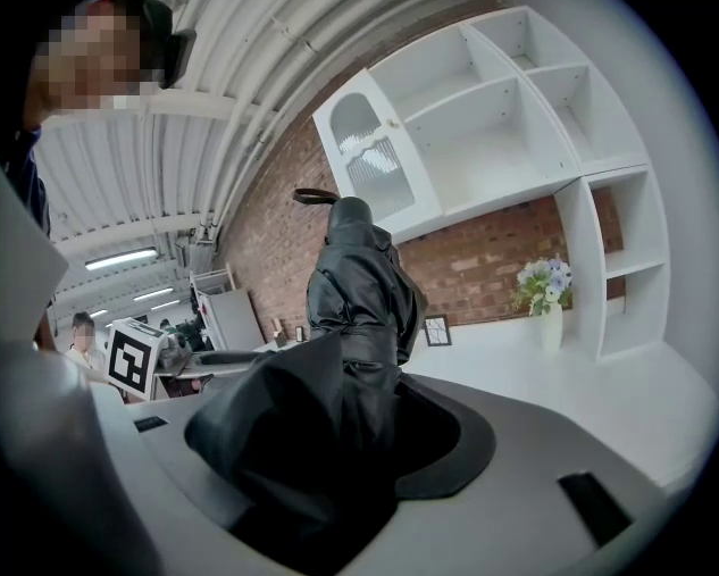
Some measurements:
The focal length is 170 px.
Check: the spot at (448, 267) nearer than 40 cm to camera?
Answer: No.
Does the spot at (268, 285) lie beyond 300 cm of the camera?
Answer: No.
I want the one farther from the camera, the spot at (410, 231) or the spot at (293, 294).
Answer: The spot at (293, 294).
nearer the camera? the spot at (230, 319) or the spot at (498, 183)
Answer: The spot at (498, 183).
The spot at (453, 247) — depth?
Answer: 67.9 cm.
